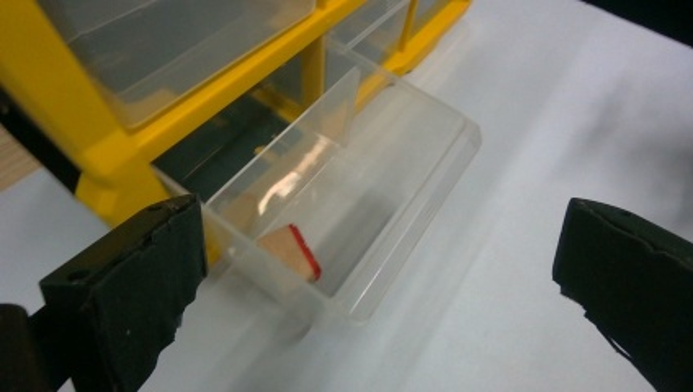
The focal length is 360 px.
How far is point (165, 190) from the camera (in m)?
0.147
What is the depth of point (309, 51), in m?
0.210
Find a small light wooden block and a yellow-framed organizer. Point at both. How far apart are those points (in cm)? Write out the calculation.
Small light wooden block: pixel (281, 242), depth ≈ 20.3 cm
Yellow-framed organizer: pixel (111, 151), depth ≈ 12.0 cm
Gap in the image plane ≈ 6.0 cm
Depth gap = 20.3 − 12.0 = 8.3 cm
Distance = √(gap in the image plane² + depth gap²) = √(6.0² + 8.3²) = 10.2 cm
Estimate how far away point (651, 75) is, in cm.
37.9
